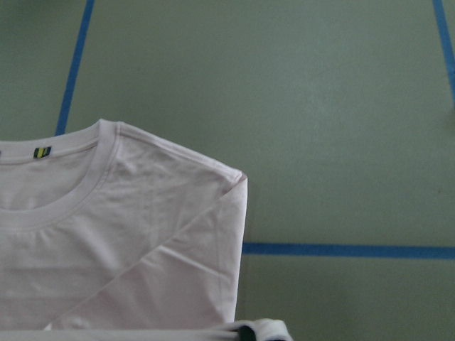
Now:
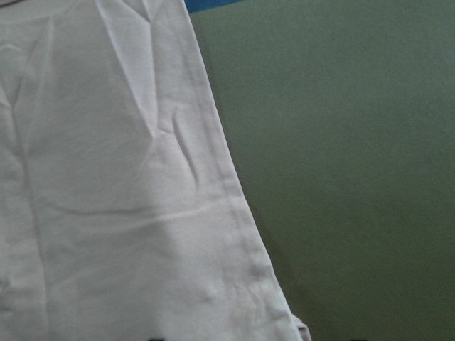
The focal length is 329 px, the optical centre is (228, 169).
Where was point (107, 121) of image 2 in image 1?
[202, 314]
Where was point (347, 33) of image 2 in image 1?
[372, 294]
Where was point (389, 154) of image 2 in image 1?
out of view
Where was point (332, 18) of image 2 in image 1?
[363, 281]
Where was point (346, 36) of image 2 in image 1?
[371, 296]
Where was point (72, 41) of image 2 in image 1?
[192, 251]
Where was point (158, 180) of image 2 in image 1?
out of view
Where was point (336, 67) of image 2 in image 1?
[361, 317]
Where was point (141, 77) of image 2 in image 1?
[231, 288]
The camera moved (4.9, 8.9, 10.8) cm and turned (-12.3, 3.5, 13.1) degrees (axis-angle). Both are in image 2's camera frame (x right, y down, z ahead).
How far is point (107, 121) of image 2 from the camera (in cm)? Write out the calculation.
Same point in image 1: (202, 314)
Lens distortion: small
Without the rotation = (202, 314) rotated by (12.3, -3.5, -13.1) degrees = (208, 241)
Shift in y = 241 - 121 = 120 px
Pixels from centre = 241 - 169 = 72 px
Depth = (focal length * move down - pixels from centre * move ahead) / shift = (329 * 8.9 - 72 * 10.8) / 120 = (2928.1 - 777.6) / 120 = 2150.5 / 120 = 17.9 cm
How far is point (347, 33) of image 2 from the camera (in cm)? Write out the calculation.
Same point in image 1: (372, 294)
Lens distortion: small
Without the rotation = (372, 294) rotated by (12.3, -3.5, -13.1) degrees = (358, 186)
Shift in y = 186 - 33 = 153 px
Pixels from centre = 186 - 169 = 17 px
Depth = (focal length * move down - pixels from centre * move ahead) / shift = (329 * 8.9 - 17 * 10.8) / 153 = (2928.1 - 183.6) / 153 = 2744.5 / 153 = 17.9 cm
